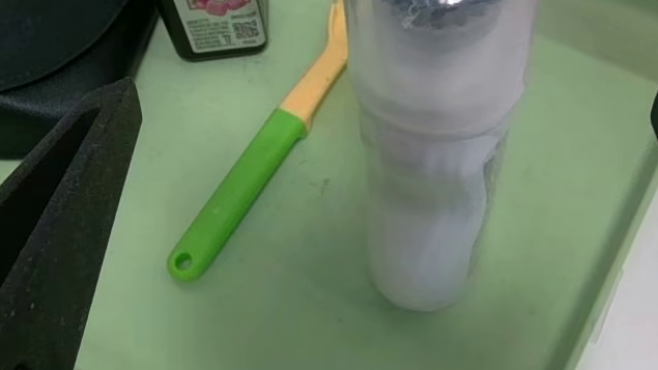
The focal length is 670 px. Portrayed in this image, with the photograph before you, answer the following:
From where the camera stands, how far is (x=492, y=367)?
227mm

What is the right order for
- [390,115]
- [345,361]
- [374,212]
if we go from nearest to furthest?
[390,115]
[374,212]
[345,361]

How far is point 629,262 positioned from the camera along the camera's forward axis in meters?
0.243

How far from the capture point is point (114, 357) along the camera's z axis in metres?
0.240

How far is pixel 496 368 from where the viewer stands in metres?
0.227

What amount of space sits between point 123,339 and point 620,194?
0.189m

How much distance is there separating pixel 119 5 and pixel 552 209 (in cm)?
19.5

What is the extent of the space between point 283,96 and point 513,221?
0.108 metres

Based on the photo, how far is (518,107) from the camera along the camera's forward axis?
276 millimetres

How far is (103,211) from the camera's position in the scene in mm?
103

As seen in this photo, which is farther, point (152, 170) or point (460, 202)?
point (152, 170)

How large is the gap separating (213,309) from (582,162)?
0.151m

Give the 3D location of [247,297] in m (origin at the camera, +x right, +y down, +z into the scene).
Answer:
(-0.029, 0.040, 0.246)

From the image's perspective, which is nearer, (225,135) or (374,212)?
(374,212)

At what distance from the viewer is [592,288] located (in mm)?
236

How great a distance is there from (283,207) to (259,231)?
0.013 meters

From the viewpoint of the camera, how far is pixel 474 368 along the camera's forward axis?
228mm

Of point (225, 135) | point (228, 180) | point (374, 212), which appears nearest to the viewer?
point (374, 212)

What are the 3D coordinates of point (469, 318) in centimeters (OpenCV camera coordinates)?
(4.9, 4.6, 23.6)

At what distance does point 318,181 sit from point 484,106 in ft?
0.454

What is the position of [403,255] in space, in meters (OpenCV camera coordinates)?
(0.022, 0.020, 0.200)

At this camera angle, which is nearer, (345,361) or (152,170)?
(345,361)

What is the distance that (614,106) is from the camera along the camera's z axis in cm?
27.2
